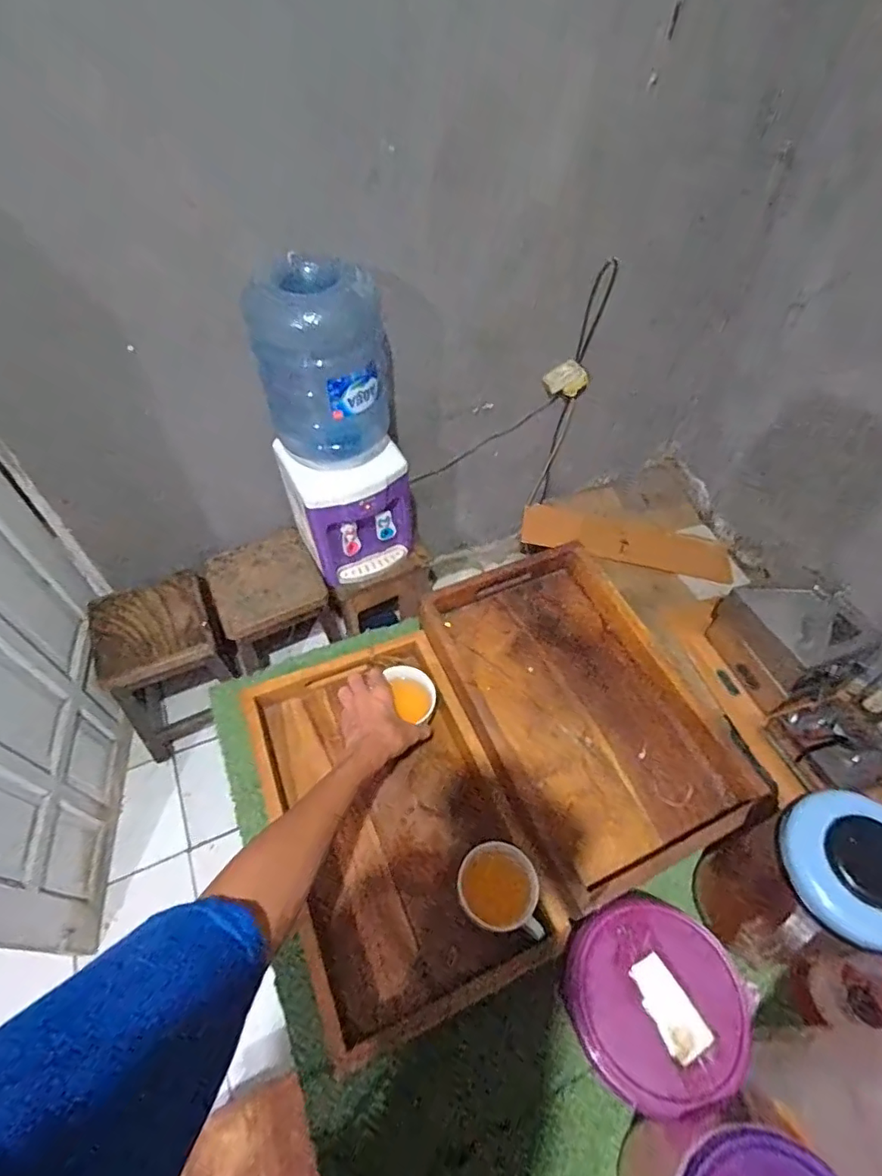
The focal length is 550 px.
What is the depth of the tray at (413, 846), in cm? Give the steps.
Edges: (295, 671), (464, 1010)
True size ≈ 42.6 cm
Size in the image = √((464 − 295)² + (1010 − 671)²) = 379 px
Distance from the camera = focal length × true size ÷ size in the image = 550 × 42.6 ÷ 379 = 61.8 cm
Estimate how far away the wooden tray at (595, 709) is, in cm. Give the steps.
Edges: (511, 563), (677, 859)
True size ≈ 41.1 cm
Size in the image = √((677 − 511)² + (859 − 563)²) = 339 px
Distance from the camera = focal length × true size ÷ size in the image = 550 × 41.1 ÷ 339 = 66.7 cm
